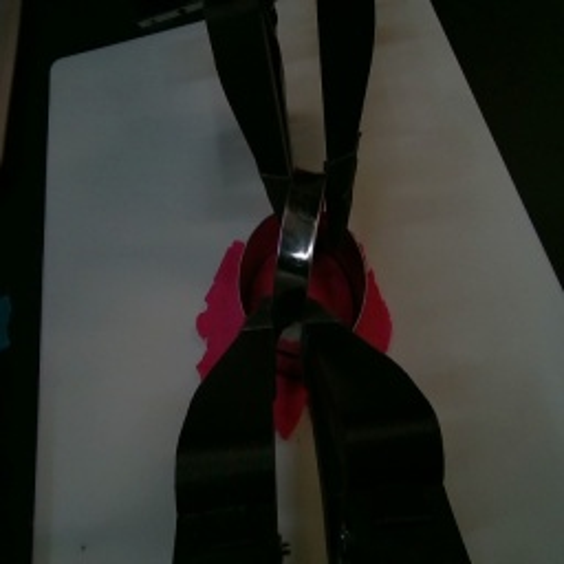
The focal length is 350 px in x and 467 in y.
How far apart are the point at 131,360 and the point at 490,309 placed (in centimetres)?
18.2

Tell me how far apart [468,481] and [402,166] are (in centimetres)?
12.3

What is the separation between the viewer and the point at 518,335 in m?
0.170

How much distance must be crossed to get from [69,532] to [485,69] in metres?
0.290

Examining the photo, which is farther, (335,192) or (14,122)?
(14,122)

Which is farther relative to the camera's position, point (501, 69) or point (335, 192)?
point (501, 69)

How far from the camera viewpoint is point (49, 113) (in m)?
0.204

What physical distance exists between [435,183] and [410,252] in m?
0.034

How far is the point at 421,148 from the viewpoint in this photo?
0.633 feet

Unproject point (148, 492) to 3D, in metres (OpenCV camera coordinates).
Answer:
(-0.062, 0.071, 0.156)

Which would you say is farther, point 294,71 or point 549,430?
point 294,71

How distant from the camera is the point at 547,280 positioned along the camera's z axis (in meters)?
0.177

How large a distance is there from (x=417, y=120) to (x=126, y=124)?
0.558 feet

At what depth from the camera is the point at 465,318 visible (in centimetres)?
17.2

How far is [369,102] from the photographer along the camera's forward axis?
201mm

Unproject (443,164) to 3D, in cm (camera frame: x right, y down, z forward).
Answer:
(8.9, -5.1, 19.1)

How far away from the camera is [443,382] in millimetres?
165

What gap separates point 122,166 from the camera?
0.195 metres

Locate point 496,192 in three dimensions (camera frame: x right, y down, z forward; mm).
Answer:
(117, -39, 187)

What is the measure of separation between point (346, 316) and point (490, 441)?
0.080 meters

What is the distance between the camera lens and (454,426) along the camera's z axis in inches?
6.29
